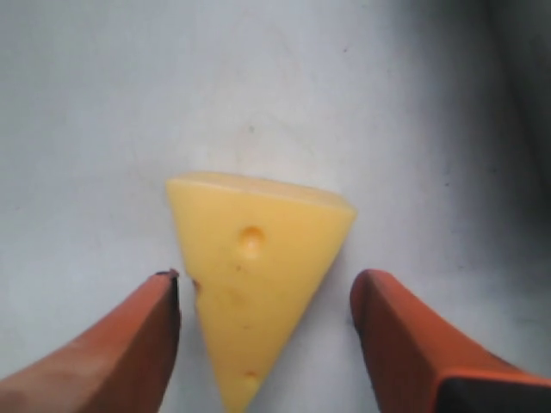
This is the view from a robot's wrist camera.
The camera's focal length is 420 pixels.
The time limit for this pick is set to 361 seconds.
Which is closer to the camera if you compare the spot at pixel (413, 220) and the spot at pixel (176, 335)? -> the spot at pixel (176, 335)
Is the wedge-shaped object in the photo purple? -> No, it's yellow.
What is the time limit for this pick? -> The time limit is 361 seconds.
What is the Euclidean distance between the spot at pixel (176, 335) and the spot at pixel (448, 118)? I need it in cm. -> 10.6 cm
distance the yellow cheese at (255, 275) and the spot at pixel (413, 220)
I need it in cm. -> 6.2 cm
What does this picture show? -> A yellow, cheese-like wedge lies on a pale grey surface between two dark gripper fingertips.
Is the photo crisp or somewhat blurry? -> Somewhat blurry.
